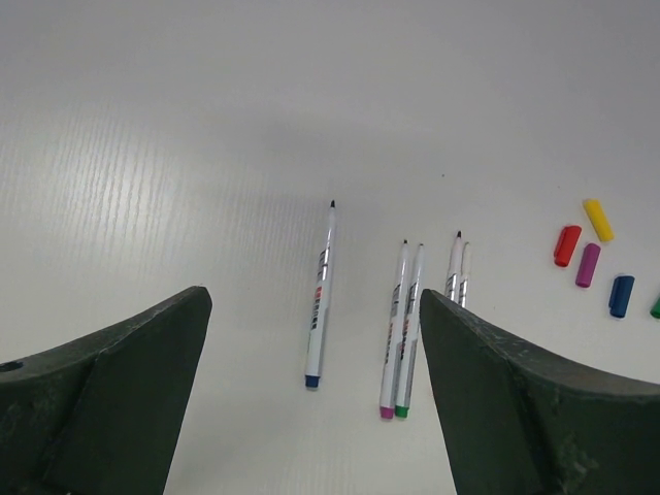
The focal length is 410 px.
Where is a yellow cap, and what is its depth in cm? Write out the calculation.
Location: (592, 205)
Edge pixels: (589, 199), (608, 240)
Size in the image = √((608 - 589)² + (240 - 199)²) = 45 px
True size ≈ 4.2 cm
Distance from the camera = focal length × true size / size in the image = 410 × 4.2 / 45 = 38.3 cm
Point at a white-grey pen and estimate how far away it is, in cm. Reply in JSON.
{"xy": [457, 250], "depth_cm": 32.8}
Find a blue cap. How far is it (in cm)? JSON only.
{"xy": [624, 283], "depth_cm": 36.9}
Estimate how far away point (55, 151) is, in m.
0.26
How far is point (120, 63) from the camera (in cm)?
28.3
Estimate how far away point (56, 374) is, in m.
0.07
